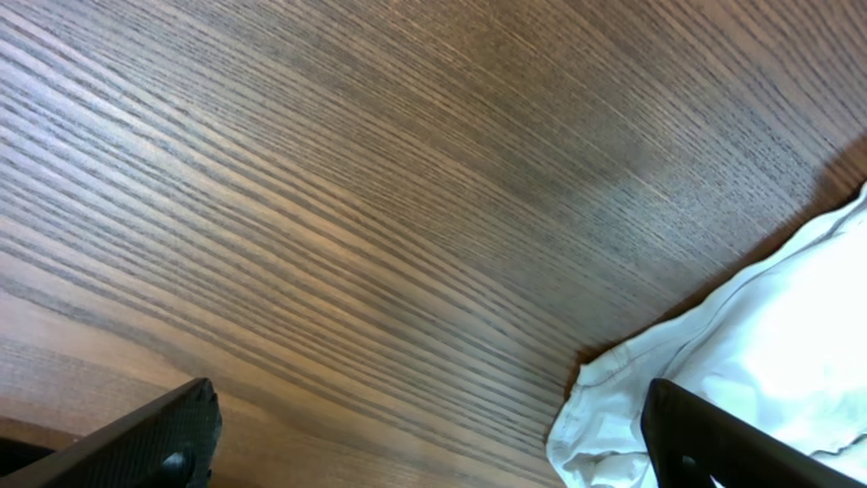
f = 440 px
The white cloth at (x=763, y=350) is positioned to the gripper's right.
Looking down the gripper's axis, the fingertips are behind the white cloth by 11.2cm.
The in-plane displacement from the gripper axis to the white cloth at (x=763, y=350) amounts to 17.5cm right and 7.9cm down.
